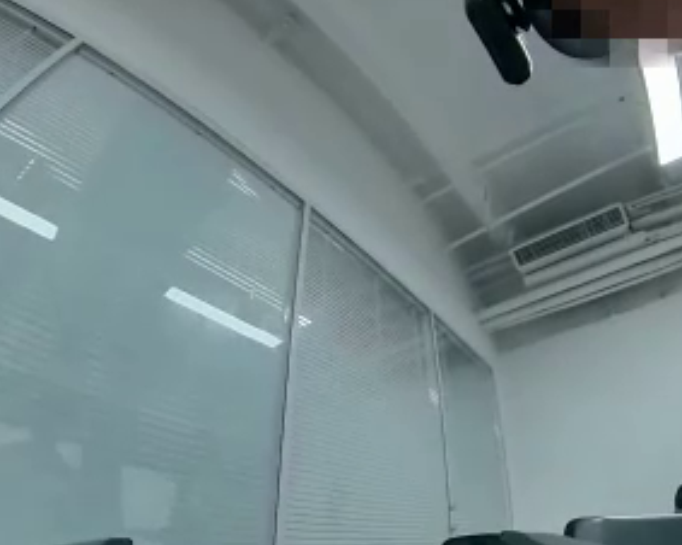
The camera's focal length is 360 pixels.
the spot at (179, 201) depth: 1.10 m.
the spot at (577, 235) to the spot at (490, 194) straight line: 0.71 m.
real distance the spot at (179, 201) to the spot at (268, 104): 0.91 m.
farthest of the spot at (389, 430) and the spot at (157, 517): The spot at (389, 430).
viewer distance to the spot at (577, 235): 2.41 m.
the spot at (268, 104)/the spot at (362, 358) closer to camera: The spot at (362, 358).
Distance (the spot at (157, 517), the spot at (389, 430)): 0.99 m.
